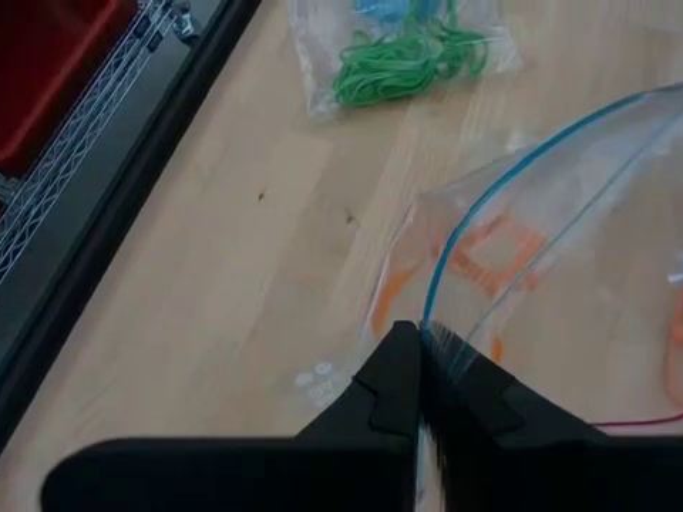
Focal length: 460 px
pixel (162, 330) z-depth	32.5 cm
pixel (133, 424) depth (from camera)	30.4 cm
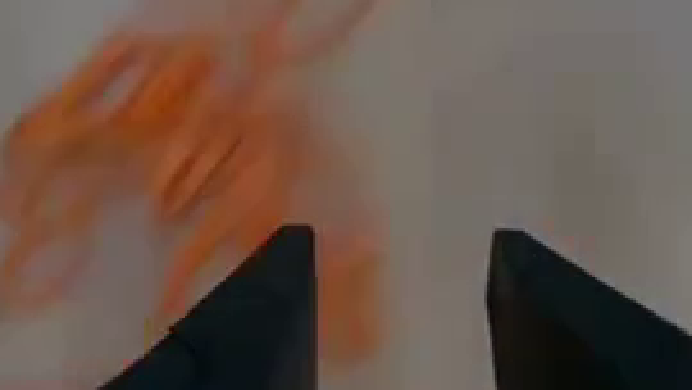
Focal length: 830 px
pixel (388, 124) z-depth	31.4 cm
pixel (657, 260) depth (from camera)	32.3 cm
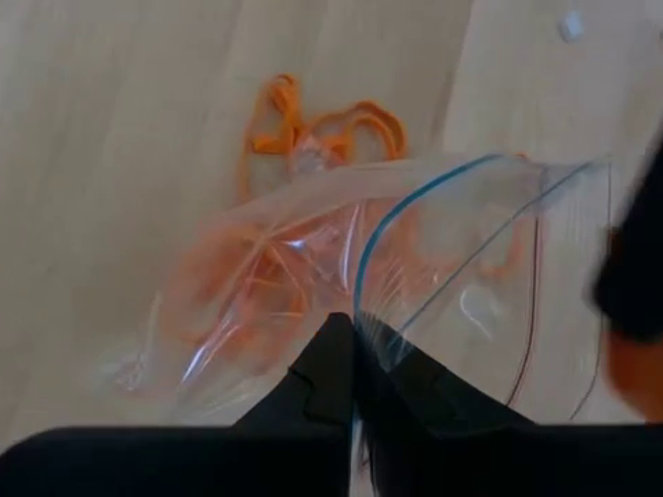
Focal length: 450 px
pixel (484, 275) z-depth	26.9 cm
pixel (544, 216) depth (from camera)	28.5 cm
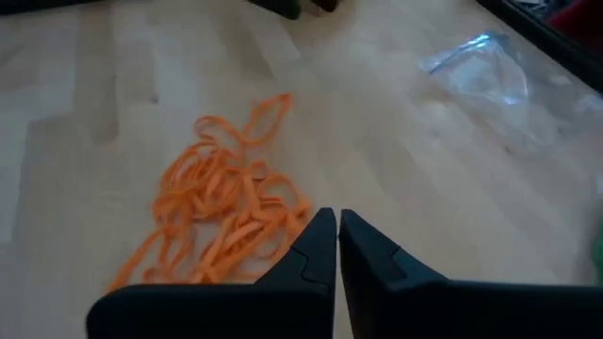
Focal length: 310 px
pixel (38, 61) z-depth	36.5 cm
pixel (102, 30) depth (from camera)	40.3 cm
